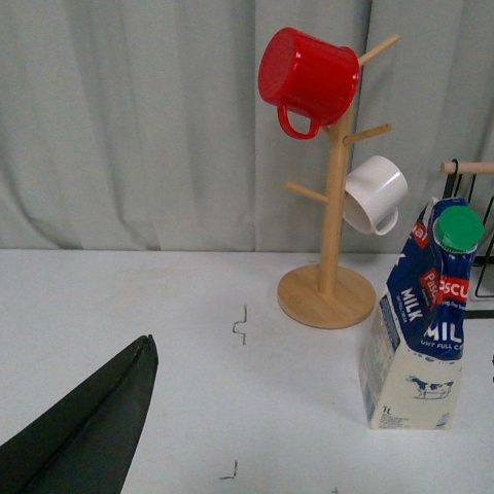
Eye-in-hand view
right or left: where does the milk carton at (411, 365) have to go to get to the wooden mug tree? Left
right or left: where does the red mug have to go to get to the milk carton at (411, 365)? Right
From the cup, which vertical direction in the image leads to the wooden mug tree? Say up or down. Down
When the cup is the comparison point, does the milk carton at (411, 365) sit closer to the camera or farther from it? Closer
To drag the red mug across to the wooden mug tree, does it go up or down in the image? Down
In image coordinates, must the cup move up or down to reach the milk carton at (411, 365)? Down
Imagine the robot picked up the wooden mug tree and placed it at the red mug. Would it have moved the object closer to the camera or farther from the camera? Closer
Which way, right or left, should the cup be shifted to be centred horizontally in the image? Left
